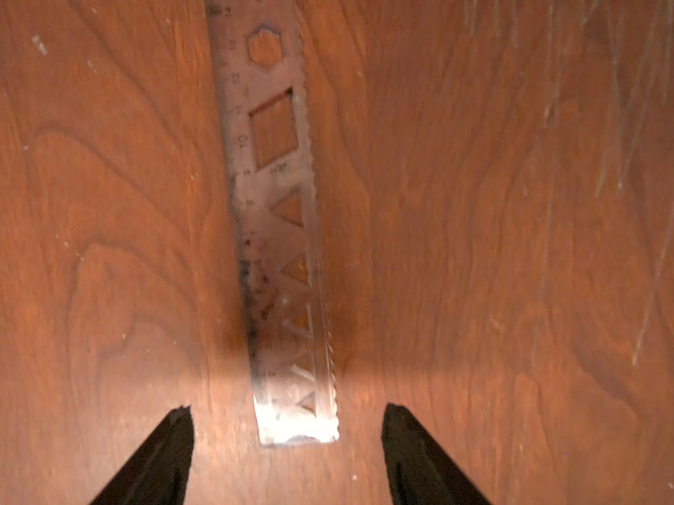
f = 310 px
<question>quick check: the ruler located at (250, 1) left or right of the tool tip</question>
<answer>Should be left.</answer>
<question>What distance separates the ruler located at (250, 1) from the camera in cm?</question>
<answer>I'd estimate 11 cm.</answer>
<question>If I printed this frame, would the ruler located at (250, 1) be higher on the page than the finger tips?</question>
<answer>Yes.</answer>
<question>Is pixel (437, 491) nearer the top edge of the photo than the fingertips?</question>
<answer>No.</answer>
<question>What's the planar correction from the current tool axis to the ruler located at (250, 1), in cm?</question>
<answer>It's 2 cm left and 11 cm up.</answer>
